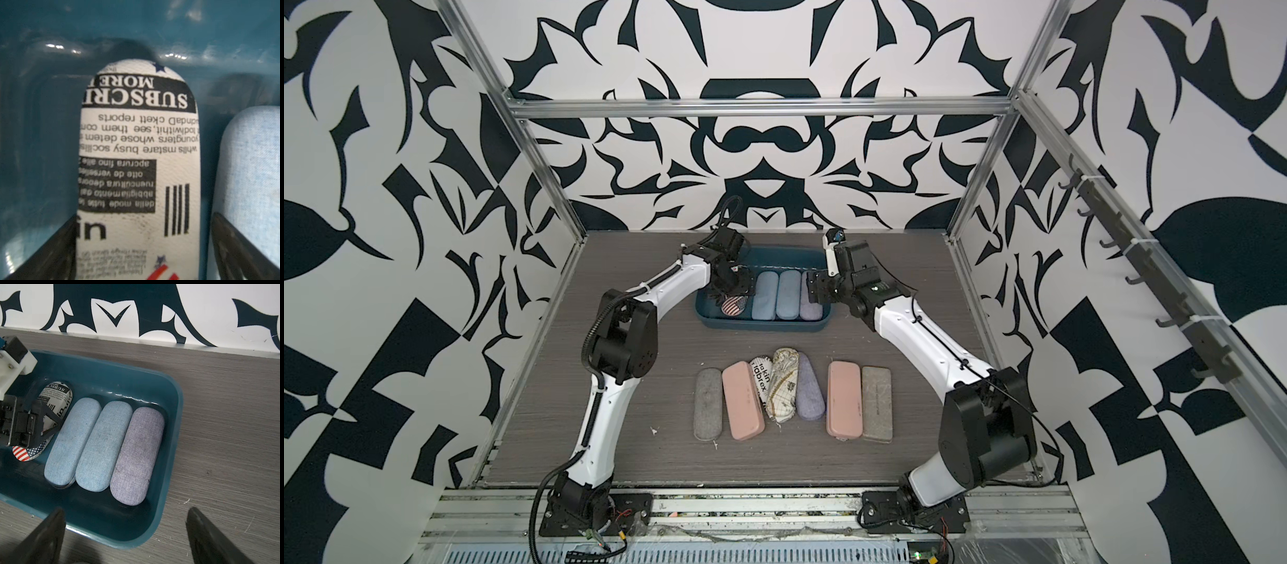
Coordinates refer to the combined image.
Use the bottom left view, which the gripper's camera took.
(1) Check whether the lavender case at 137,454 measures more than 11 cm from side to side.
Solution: no
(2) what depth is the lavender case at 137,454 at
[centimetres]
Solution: 24.8
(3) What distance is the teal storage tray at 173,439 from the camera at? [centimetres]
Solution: 22.4
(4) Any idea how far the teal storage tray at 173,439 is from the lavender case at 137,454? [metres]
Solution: 0.060
